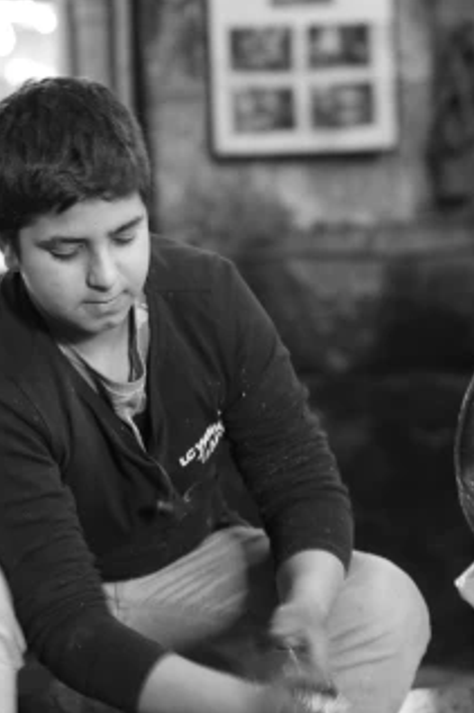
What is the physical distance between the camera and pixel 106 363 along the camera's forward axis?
3556 millimetres

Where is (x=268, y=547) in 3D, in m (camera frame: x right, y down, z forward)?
(0.04, 0.27, 3.75)

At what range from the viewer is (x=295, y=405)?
3.70 meters

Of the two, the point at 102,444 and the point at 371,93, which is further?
the point at 371,93

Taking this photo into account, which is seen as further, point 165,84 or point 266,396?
point 165,84

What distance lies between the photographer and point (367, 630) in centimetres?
359

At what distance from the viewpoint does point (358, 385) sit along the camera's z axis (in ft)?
24.2

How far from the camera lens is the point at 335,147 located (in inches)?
289

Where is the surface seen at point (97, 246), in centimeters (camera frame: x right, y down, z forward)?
(-18, -14, 334)

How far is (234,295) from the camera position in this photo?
3.69 m

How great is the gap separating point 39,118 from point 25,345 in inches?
12.2

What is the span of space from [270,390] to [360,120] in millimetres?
3753

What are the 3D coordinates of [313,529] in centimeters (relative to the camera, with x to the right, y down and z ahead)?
(10, 23, 357)

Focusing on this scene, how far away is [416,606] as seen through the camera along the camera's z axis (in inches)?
144

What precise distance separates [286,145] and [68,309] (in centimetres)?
394

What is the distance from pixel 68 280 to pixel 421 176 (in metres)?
4.12

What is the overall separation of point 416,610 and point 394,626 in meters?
0.06

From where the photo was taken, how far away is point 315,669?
307 cm

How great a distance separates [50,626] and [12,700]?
0.69 feet

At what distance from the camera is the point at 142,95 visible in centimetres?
721
